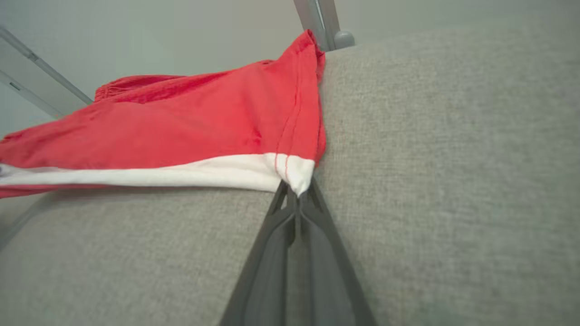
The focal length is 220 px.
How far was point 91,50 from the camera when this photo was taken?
0.615 meters

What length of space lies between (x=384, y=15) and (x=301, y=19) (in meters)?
0.153

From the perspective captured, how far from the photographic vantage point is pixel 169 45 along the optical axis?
21.46 inches

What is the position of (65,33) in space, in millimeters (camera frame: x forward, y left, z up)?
(578, 619, 354)

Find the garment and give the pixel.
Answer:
(204,122)

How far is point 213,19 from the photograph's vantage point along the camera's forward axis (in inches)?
18.39

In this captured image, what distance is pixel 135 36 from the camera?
0.545 meters

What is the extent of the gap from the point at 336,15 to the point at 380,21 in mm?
83

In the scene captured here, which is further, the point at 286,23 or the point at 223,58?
the point at 223,58

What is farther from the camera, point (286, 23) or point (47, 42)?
point (47, 42)

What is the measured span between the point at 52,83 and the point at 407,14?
3.640 ft

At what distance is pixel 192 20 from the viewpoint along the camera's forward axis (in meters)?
0.477

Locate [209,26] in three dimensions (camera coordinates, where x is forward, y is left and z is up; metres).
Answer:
(0.483, 0.175, 0.298)

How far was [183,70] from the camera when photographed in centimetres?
60.8

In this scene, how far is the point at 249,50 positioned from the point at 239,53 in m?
0.029

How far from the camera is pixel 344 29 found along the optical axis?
43.5cm

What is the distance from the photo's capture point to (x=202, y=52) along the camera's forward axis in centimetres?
54.5
